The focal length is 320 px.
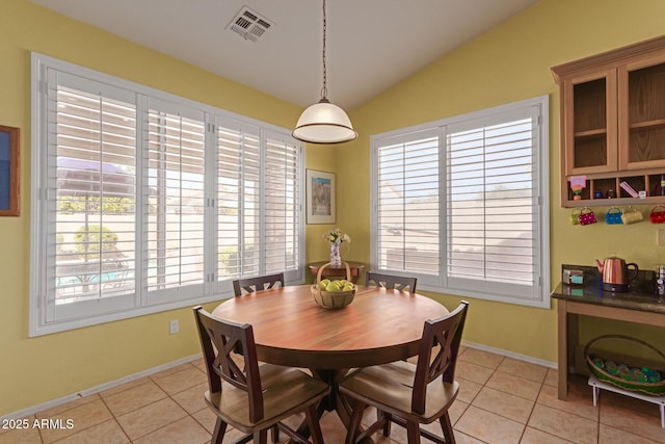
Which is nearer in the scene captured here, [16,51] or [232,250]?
[16,51]

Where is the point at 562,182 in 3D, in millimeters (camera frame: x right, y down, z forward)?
(1798, -308, 2484)

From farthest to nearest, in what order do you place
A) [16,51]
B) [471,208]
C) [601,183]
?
[471,208]
[601,183]
[16,51]

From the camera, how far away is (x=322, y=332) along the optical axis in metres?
1.56

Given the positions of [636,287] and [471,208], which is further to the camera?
[471,208]

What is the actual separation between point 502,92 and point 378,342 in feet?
9.22

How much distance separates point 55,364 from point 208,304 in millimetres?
1142

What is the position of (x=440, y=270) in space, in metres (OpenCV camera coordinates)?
(1.17, 0.53, 3.45)

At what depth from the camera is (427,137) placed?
355 centimetres

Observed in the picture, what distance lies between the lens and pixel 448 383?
1654 mm

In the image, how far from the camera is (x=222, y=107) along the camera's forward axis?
10.5 feet

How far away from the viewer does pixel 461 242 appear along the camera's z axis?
3299 mm

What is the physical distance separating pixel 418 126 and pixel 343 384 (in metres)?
2.90

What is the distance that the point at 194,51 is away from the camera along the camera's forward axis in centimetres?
281

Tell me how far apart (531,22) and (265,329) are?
346cm

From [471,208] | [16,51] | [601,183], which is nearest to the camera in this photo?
[16,51]

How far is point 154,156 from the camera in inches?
107

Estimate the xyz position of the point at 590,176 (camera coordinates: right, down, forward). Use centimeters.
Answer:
(194, -34, 238)

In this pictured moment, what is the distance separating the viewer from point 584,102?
99.0 inches

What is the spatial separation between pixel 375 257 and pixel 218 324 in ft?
9.40

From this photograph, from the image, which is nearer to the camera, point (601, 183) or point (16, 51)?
point (16, 51)

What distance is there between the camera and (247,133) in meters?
3.41

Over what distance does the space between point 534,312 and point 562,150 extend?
1.43 meters
